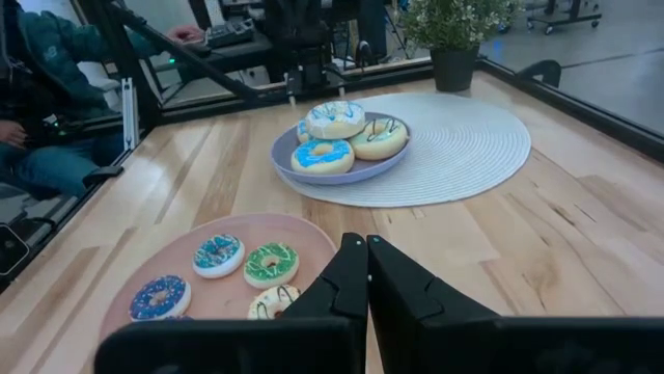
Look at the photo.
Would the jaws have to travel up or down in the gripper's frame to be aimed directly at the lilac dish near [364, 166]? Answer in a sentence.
In gripper coordinates, the vertical direction toward the lilac dish near [364, 166] is down.
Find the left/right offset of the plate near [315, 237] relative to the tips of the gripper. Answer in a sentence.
To line the gripper up with the plate near [315, 237], it needs to move 2.7 centimeters left.
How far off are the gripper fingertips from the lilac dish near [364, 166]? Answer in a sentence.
From the fingertips, the distance to the lilac dish near [364, 166] comes to 33.6 centimeters.
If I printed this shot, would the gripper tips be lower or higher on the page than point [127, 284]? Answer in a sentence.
The gripper tips are higher in the shot.
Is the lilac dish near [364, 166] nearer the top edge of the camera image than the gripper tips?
Yes.
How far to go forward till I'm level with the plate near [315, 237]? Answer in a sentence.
Counting only the direction the gripper points, the plate near [315, 237] is ahead of the jaw tips by 18.7 centimeters.
